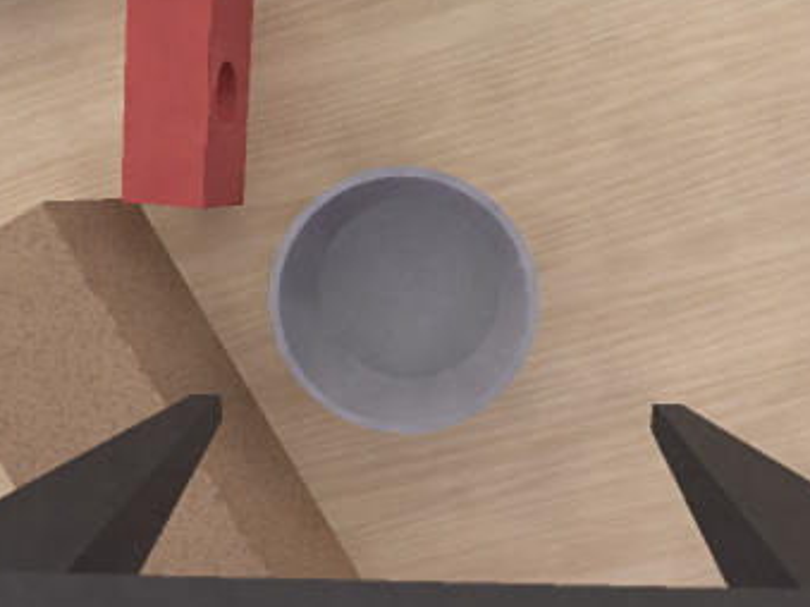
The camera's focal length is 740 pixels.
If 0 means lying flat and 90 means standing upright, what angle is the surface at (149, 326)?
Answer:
about 90°
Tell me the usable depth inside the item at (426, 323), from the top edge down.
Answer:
about 3 cm
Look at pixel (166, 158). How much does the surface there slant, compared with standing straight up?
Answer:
about 90°
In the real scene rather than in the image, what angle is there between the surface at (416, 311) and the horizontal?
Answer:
about 0°
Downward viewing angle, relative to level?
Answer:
about 80°
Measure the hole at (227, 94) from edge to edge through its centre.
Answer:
about 2 cm
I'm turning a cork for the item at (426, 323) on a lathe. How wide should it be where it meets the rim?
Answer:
about 7 cm
